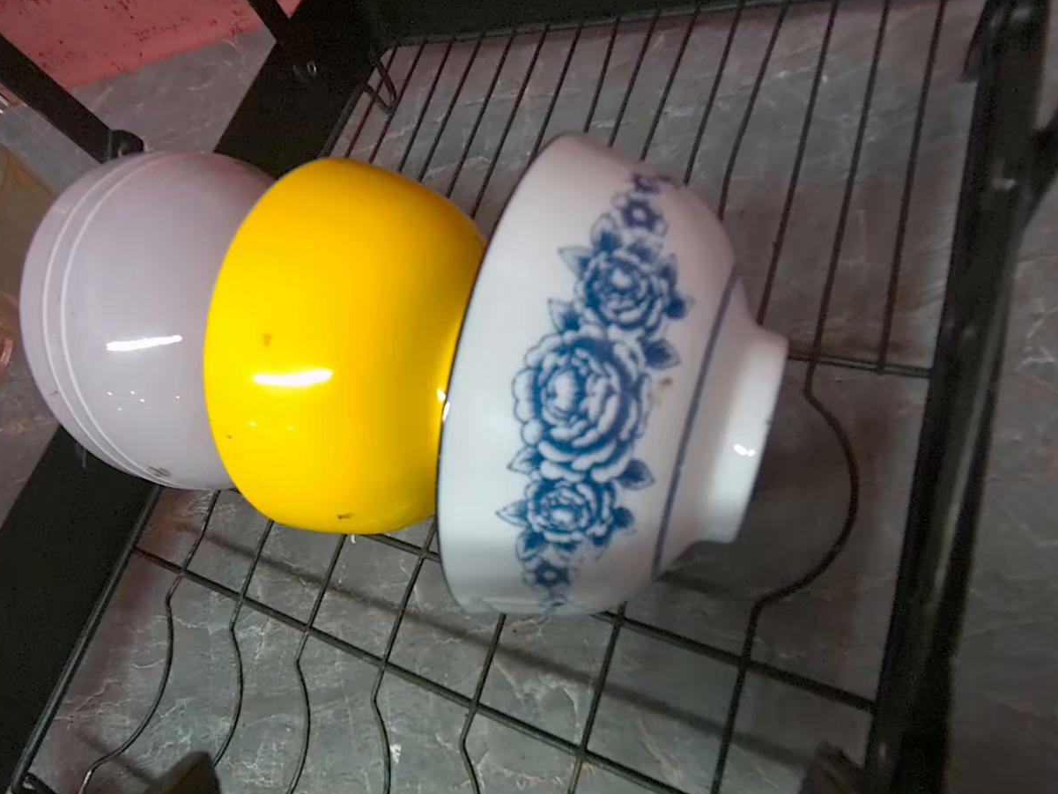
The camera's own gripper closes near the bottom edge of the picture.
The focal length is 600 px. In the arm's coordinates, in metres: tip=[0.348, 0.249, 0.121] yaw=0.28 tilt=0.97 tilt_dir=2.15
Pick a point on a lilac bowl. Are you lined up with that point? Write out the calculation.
Lilac bowl: pixel (113, 331)
Spot straight below the gripper: (626, 772)
Offset right in the picture: about -0.115 m
Offset up in the picture: about 0.107 m
Picture right, in the arm's axes = (cos(yaw), sin(yaw)) = (cos(0.28), sin(0.28)) = (0.961, 0.276)
Picture up, in the arm's axes = (-sin(yaw), cos(yaw)) = (-0.276, 0.961)
Move = offset right * picture right + offset up * picture up = -0.115 * (0.961, 0.276) + 0.107 * (-0.276, 0.961) = (-0.140, 0.071) m
Goal = tip + move = (0.348, 0.249) + (-0.140, 0.071) = (0.208, 0.320) m
Length of the move = sqrt((-0.140)^2 + 0.071^2) = 0.157 m
Lined up (within 0.02 m)? 0.157 >= 0.02, so no
